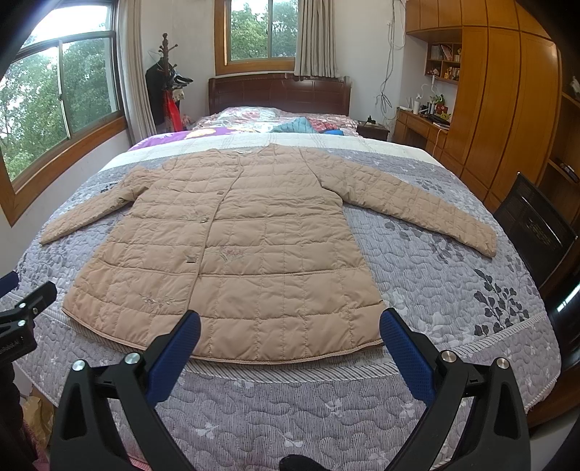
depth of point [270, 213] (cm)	36.8
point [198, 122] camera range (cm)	220.3
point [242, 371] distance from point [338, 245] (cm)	21.7
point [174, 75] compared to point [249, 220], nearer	point [249, 220]
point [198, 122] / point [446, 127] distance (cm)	279.2
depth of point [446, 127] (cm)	162.2
